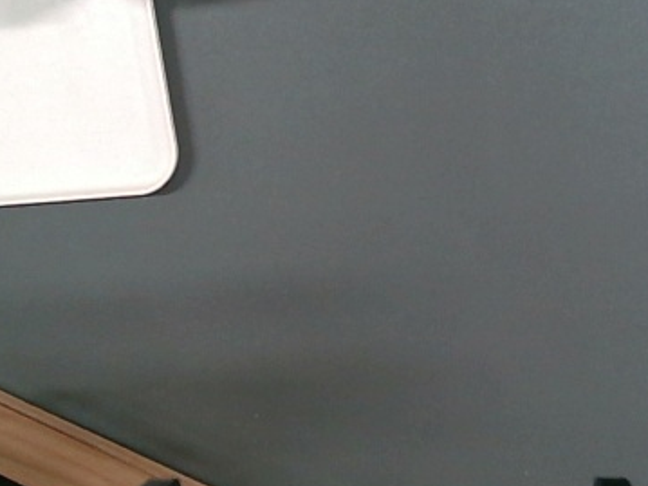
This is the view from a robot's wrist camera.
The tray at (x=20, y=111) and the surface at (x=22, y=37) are 5.5cm apart.
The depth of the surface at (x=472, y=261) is 52.2cm.
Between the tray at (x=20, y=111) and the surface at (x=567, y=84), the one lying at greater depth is the tray at (x=20, y=111).
